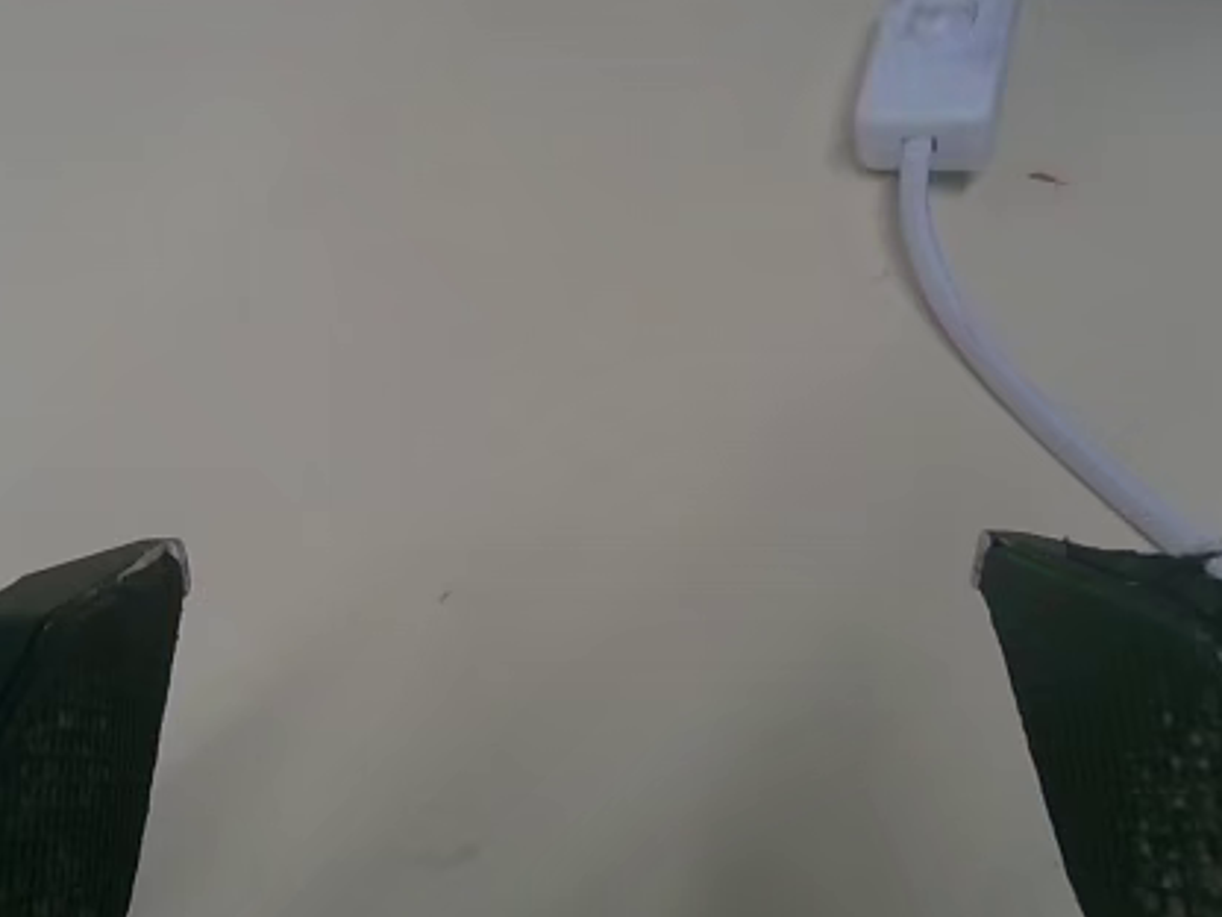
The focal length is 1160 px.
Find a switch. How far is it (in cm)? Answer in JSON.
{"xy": [938, 54], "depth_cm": 21.9}
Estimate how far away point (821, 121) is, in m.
0.240
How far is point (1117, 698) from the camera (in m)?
0.080
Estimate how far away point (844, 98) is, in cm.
24.4
